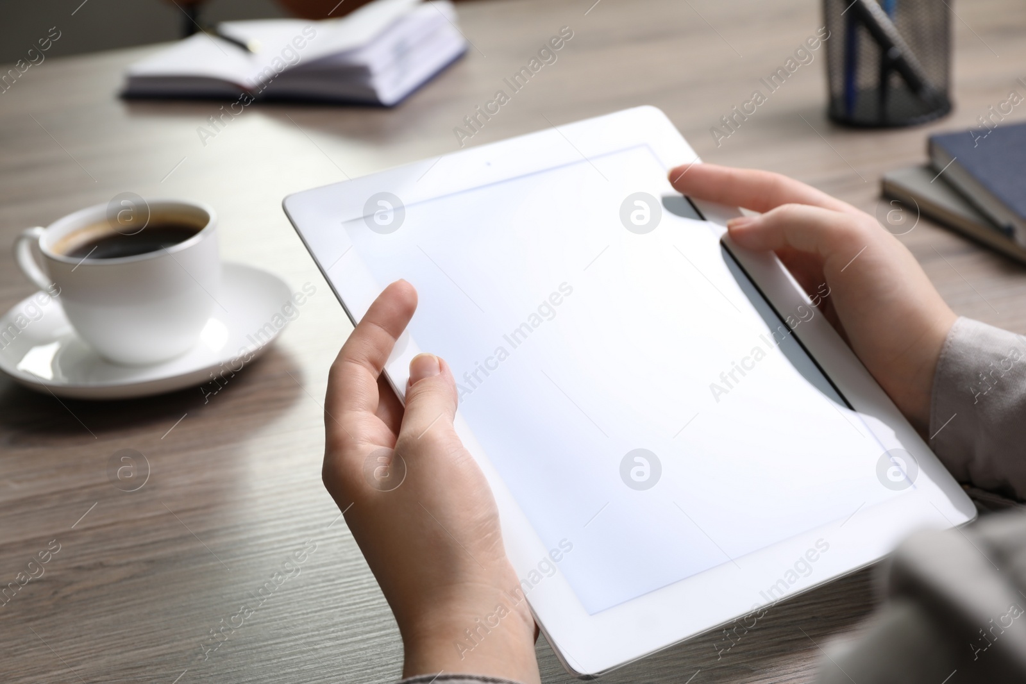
**What gripper opening do I need for the white coffee cup seen at 133,283?**
around 91 millimetres

**please estimate depth for the tablet seen at 633,384**
around 483 millimetres

**Any idea how wide the tablet seen at 633,384 is?**
around 184 millimetres

